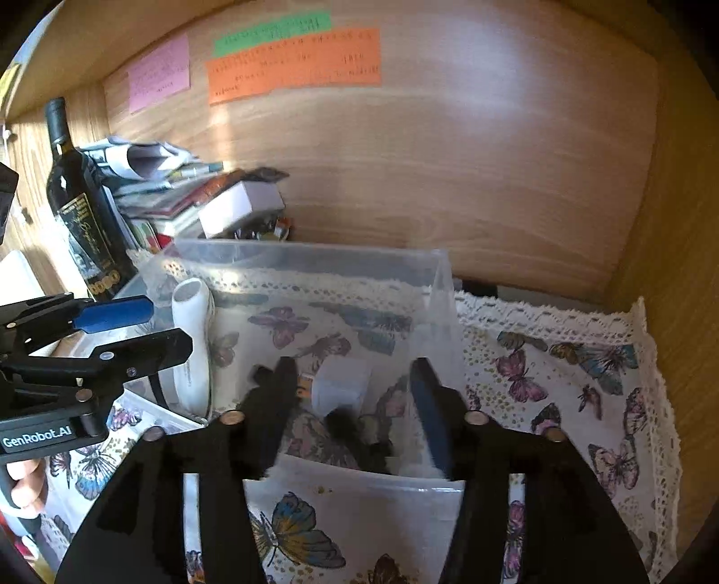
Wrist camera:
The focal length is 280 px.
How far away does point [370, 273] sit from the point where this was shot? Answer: 22.7 centimeters, roughly.
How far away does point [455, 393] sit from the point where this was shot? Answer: 9.0 centimeters, roughly.
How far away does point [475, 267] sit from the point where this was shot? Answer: 29.9 centimeters, roughly.
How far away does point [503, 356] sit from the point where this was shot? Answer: 20.7 centimeters, roughly.
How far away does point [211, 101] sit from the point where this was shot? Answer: 23.6 centimeters, roughly.
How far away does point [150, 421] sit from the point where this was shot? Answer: 16.0 centimeters, roughly.
